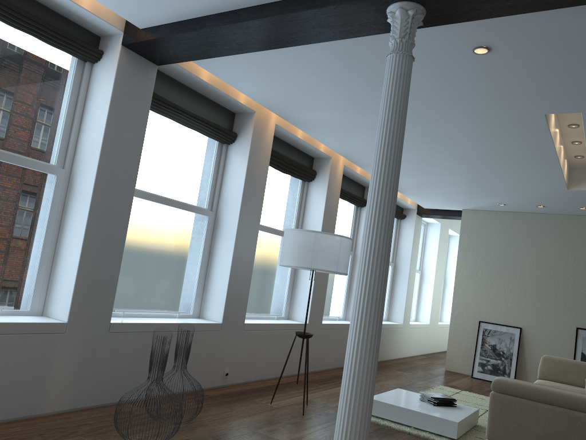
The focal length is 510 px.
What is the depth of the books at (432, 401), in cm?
533.5
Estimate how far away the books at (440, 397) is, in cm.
531.7
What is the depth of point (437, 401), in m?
5.308
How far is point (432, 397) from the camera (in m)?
5.335
